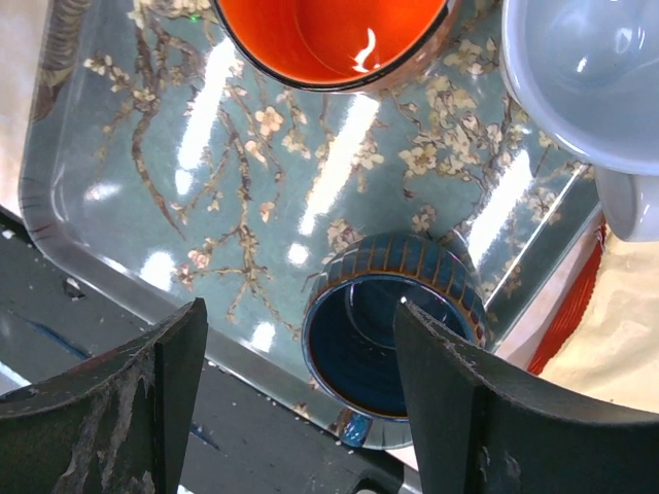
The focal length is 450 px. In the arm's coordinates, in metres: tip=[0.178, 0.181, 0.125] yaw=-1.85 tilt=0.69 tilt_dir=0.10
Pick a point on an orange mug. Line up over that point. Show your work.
Orange mug: pixel (332, 45)
Going straight down, the gripper lands at: (336, 269)
Error right in the image ≈ -0.016 m
Error up in the image ≈ 0.102 m
Image right, in the arm's axes = (cos(yaw), sin(yaw)) = (cos(-1.85), sin(-1.85)) = (-0.276, -0.961)
Image up, in the arm's axes = (-sin(yaw), cos(yaw)) = (0.961, -0.276)
Move = error right × image right + error up × image up = -0.016 × (-0.276, -0.961) + 0.102 × (0.961, -0.276) = (0.102, -0.013) m
New position = tip + move = (0.178, 0.181) + (0.102, -0.013) = (0.280, 0.168) m
Distance to move = √(0.102² + (-0.013)²) = 0.103 m
Already lined up (within 0.02 m)? 0.103 ≥ 0.02, so no
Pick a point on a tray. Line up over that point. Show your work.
Tray: pixel (207, 177)
Going straight down, the gripper lands at: (336, 269)
Error right in the image ≈ -0.093 m
Error up in the image ≈ 0.034 m
Image right, in the arm's axes = (cos(yaw), sin(yaw)) = (cos(-1.85), sin(-1.85)) = (-0.276, -0.961)
Image up, in the arm's axes = (-sin(yaw), cos(yaw)) = (0.961, -0.276)
Move = error right × image right + error up × image up = -0.093 × (-0.276, -0.961) + 0.034 × (0.961, -0.276) = (0.058, 0.080) m
New position = tip + move = (0.178, 0.181) + (0.058, 0.080) = (0.236, 0.261) m
Distance to move = √(0.058² + 0.080²) = 0.099 m
Already lined up (within 0.02 m)? 0.099 ≥ 0.02, so no
